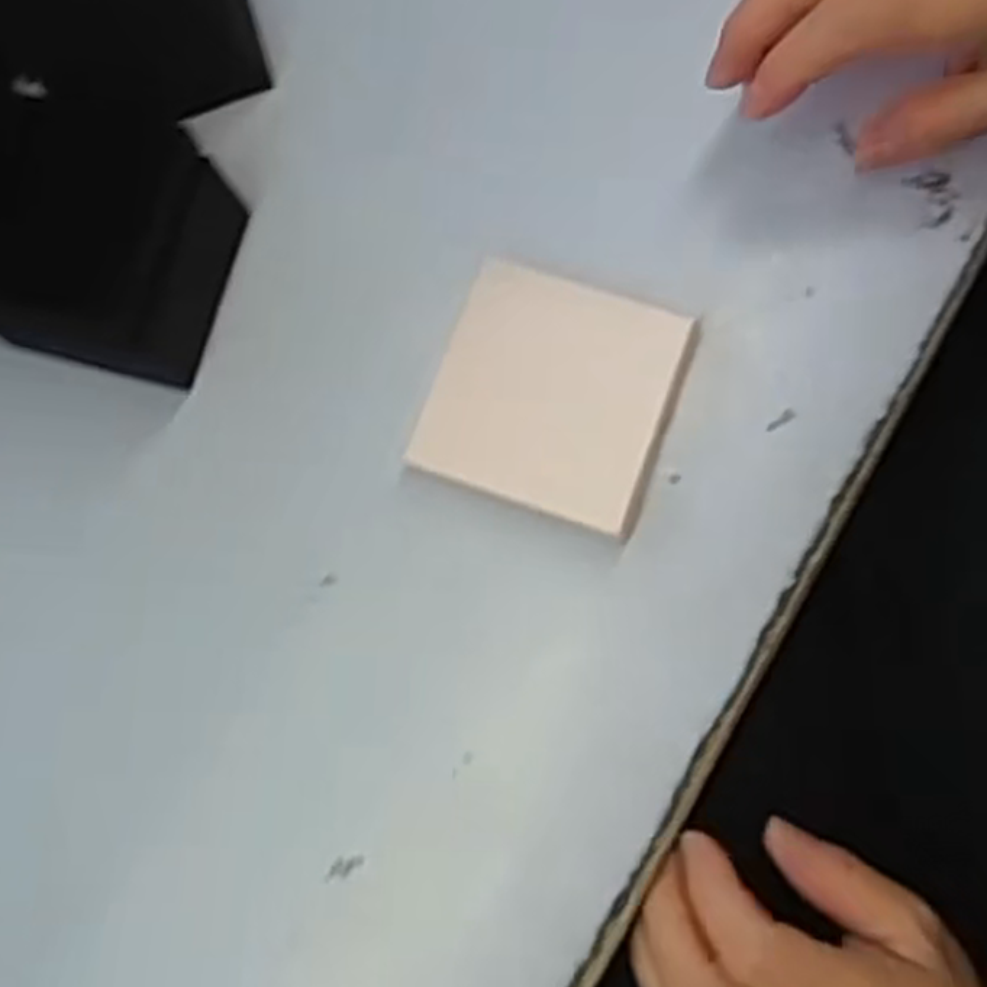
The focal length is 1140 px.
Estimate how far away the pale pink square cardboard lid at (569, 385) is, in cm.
38.5
